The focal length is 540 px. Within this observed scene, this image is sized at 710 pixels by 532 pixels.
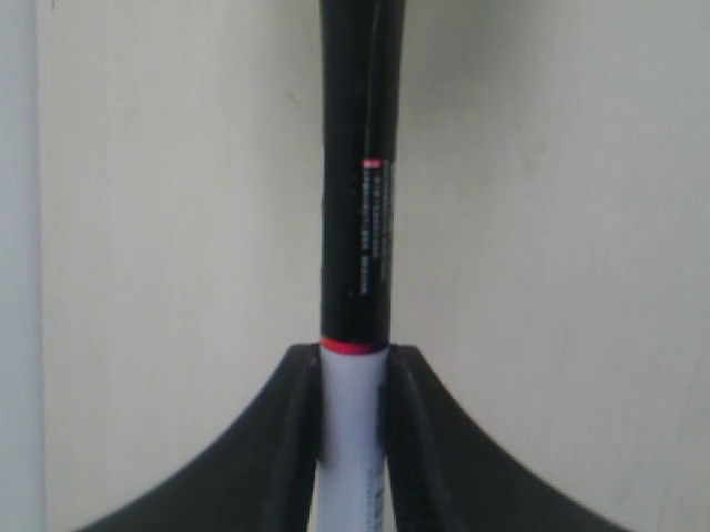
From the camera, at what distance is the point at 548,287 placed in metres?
0.138

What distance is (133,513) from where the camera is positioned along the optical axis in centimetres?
6.0

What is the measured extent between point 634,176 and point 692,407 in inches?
2.11

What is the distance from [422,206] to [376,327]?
60 millimetres

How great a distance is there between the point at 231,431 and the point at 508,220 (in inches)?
3.55

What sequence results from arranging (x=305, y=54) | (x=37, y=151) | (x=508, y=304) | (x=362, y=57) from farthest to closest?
(x=37, y=151), (x=305, y=54), (x=508, y=304), (x=362, y=57)

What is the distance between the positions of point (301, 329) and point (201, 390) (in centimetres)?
5.6

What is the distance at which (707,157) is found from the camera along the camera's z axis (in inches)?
4.65

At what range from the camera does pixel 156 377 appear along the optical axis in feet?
0.726

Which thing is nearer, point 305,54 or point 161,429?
point 305,54

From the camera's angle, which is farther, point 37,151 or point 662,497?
point 37,151

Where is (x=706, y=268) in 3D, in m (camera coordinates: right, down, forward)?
(0.077, 0.006, 0.120)

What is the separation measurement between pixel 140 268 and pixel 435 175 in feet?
0.430

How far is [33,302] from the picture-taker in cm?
25.6

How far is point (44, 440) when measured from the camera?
0.269m

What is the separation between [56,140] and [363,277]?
198 mm

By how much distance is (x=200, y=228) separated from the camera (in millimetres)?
200

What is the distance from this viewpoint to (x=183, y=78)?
19.7 cm

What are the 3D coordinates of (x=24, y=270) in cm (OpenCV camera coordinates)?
(-14.9, 1.3, 25.1)

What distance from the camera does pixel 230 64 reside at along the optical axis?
0.185 metres

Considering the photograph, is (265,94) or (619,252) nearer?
(619,252)

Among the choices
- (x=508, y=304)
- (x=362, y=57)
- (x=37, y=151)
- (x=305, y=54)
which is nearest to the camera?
(x=362, y=57)

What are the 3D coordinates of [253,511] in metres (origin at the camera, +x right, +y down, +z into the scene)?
(-0.011, 0.030, 0.061)
